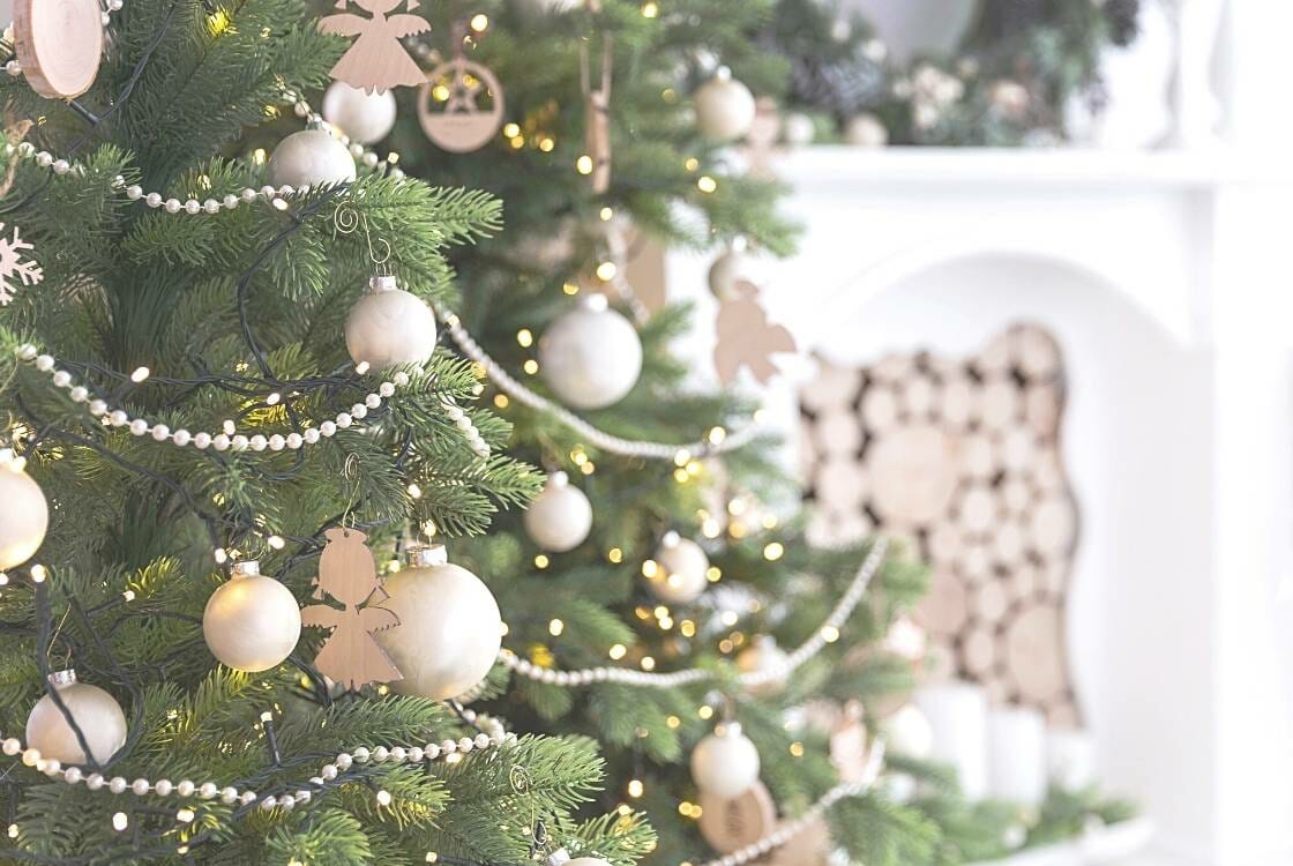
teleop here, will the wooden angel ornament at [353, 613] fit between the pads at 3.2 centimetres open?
no
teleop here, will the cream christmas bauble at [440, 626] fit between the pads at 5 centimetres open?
no
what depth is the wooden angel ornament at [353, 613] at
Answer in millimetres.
1187 millimetres
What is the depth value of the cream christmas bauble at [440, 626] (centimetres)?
119.5 centimetres
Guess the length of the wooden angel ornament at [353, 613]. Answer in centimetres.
9.1 centimetres
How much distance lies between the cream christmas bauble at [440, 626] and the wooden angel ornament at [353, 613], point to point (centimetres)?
5.0 centimetres
